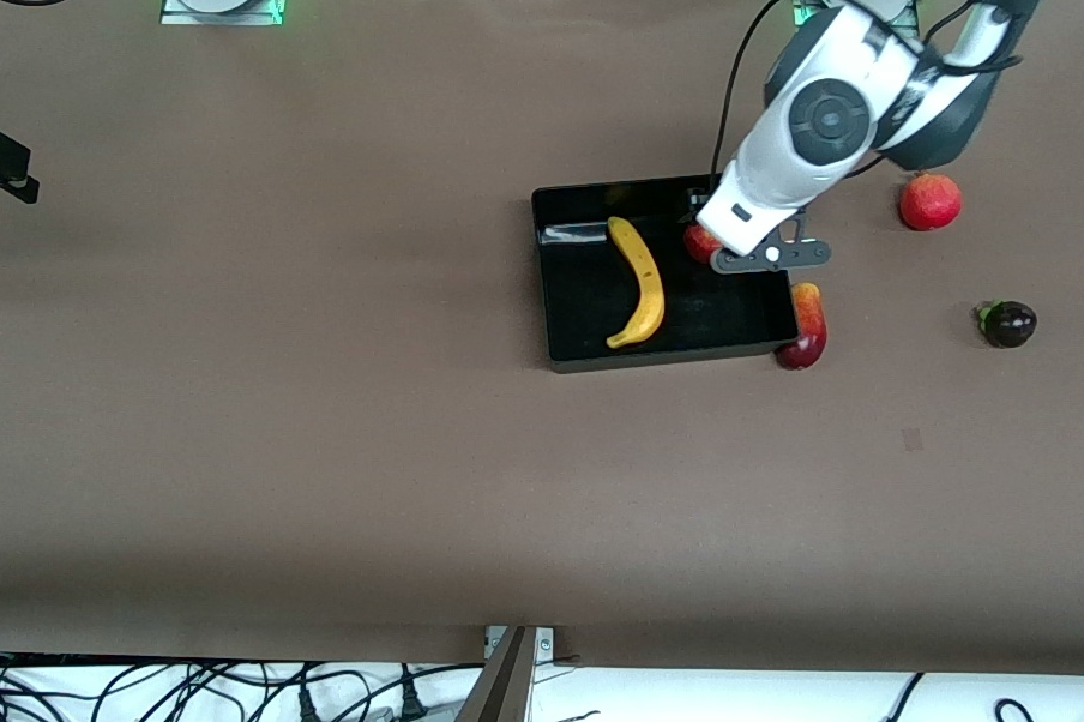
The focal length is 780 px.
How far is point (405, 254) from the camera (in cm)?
113.5
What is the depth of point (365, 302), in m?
1.11
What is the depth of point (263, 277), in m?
1.12
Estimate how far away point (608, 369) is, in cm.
107.3
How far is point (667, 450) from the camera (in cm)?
104.2
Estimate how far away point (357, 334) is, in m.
1.09
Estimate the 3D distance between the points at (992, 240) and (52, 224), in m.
1.37
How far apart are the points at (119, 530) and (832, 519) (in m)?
0.92
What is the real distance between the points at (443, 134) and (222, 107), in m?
0.35
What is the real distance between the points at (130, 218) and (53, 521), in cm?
42.7
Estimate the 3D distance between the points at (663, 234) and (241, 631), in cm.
76.5
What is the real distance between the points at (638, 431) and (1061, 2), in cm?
99.6
